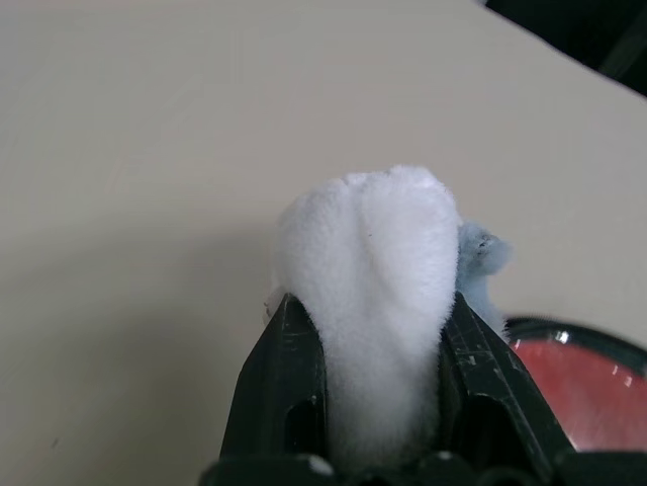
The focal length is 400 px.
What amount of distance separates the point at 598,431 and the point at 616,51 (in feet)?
3.02

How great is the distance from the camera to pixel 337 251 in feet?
0.24

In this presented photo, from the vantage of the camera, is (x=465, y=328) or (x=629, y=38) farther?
(x=629, y=38)

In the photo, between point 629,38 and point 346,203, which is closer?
point 346,203

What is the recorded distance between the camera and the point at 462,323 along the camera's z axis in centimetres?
6.9

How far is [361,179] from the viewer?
0.269ft

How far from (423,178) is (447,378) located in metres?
0.04

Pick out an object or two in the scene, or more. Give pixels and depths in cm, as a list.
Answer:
- white fluffy pom-pom (369, 254): 7.2 cm

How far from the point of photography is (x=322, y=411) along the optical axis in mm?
59

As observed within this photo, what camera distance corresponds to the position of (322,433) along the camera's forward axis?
0.06m

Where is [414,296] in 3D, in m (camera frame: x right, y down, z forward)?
(0.015, 0.008, 0.068)

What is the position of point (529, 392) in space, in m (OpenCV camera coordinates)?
(0.031, 0.022, 0.060)

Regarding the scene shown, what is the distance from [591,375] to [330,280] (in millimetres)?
207

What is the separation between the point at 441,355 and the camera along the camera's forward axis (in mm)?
66

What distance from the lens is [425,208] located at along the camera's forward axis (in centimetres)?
7.6

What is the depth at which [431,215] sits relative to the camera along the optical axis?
0.249ft

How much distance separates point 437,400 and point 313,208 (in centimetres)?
4.1
